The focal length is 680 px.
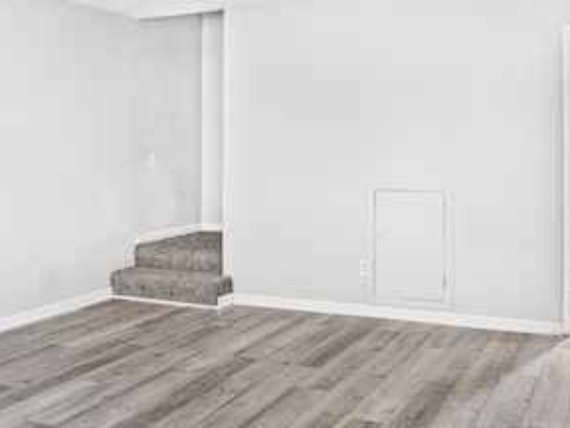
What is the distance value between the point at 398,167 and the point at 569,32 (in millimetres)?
1549

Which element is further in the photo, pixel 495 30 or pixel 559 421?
pixel 495 30

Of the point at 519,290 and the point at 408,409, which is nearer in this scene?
the point at 408,409

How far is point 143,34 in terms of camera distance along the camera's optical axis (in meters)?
6.15

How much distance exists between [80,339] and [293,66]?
8.23ft

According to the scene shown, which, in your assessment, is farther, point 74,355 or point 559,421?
point 74,355

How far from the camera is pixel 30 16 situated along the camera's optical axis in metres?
5.09

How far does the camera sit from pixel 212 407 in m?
3.63

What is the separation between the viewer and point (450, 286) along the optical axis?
4.94 m

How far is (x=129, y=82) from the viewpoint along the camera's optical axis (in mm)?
6018

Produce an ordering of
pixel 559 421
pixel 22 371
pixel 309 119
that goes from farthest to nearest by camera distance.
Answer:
1. pixel 309 119
2. pixel 22 371
3. pixel 559 421

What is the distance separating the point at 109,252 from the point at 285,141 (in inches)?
71.8

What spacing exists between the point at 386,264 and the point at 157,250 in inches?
82.4

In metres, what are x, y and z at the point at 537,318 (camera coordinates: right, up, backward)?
(1.76, -0.72, -4.65)

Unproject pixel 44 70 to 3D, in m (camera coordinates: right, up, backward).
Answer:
(-1.80, 1.10, -5.24)

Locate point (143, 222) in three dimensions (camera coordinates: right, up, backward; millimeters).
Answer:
(-1268, -59, -6395)

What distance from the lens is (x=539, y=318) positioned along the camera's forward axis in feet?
15.2

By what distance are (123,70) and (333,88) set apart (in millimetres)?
1941

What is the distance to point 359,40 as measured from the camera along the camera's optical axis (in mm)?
5030

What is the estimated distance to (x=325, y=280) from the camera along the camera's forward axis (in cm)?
541

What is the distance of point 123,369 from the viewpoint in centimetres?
427

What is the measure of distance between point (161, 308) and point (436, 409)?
9.23ft

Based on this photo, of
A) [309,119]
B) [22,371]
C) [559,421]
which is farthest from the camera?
[309,119]
